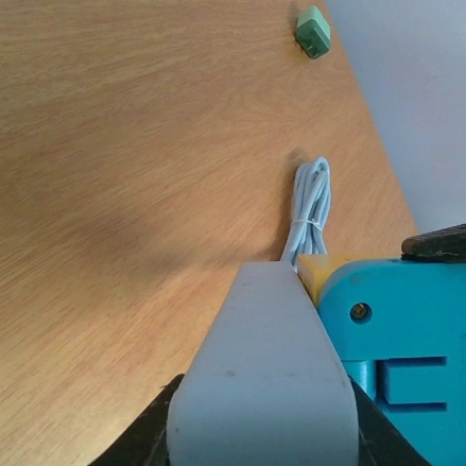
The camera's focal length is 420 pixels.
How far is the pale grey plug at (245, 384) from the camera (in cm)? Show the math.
True size ≈ 2.7 cm
Endpoints: (179, 384), (350, 384)
Size in pixels = 350 - 179 = 171 px
Distance = focal length * true size / size in pixels = 420 * 2.7 / 171 = 6.6 cm
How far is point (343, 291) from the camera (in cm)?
10.9
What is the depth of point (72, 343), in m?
0.209
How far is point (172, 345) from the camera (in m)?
0.257
